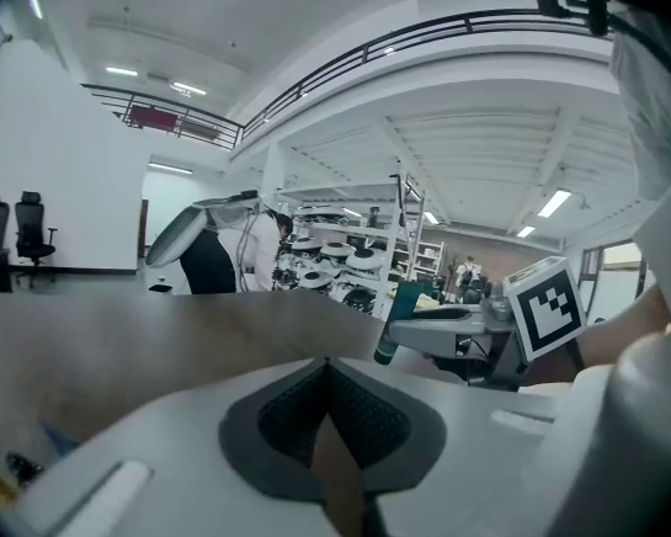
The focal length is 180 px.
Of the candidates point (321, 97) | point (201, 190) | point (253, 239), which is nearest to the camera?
point (253, 239)

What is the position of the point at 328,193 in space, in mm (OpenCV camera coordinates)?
(-83, -883, 2114)

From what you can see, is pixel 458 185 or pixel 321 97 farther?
pixel 458 185

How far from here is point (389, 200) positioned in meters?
1.948

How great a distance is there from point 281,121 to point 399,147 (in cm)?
168.9

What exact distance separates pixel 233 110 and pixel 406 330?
7938mm

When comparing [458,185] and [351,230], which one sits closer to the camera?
[351,230]

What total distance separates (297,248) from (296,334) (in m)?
1.760

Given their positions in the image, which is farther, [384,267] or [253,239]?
[384,267]

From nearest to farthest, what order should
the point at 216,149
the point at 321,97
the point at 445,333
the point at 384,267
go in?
the point at 445,333
the point at 384,267
the point at 321,97
the point at 216,149

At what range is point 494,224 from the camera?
4.270 meters

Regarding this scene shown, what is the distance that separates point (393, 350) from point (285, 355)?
8.83 inches

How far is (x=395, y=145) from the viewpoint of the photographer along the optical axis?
2.082 meters

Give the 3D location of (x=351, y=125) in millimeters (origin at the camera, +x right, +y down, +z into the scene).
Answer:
(195, -1616, 1797)

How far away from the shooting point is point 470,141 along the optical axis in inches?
68.75

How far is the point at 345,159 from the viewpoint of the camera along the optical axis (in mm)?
3192

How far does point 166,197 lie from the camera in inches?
140.45

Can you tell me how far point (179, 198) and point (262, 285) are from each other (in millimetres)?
4954

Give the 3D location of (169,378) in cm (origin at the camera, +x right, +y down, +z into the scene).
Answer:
(-24.2, 16.4, 19.1)

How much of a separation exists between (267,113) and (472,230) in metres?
5.976

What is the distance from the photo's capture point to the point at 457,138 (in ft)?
5.917

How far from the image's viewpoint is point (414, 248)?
68.73 inches

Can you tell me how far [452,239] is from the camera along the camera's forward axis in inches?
202.55
